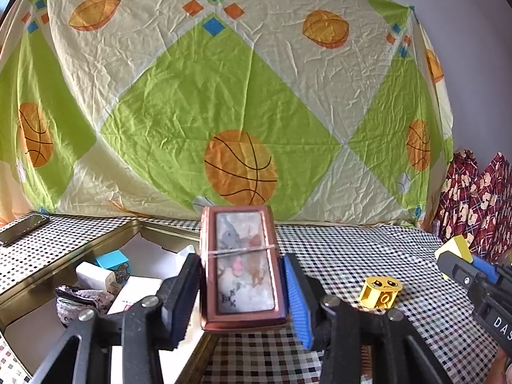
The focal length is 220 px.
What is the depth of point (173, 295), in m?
0.080
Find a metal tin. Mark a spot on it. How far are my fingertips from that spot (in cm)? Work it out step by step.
Where the fingertips would meet: pixel (240, 260), depth ~ 13.1 cm
Metal tin: pixel (220, 317), depth ~ 9.2 cm
Forward = object depth - fingertip depth = 9.2 - 13.1 = -3.9 cm
Right of the fingertips ~ -0.9 cm
Down from the fingertips ~ 1.8 cm
Straight-line distance = sqrt(forward**2 + right**2 + down**2) = sqrt((-3.9)**2 + (-0.9)**2 + 1.8**2) = 4.4 cm
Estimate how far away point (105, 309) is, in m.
0.175
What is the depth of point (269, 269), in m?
0.108
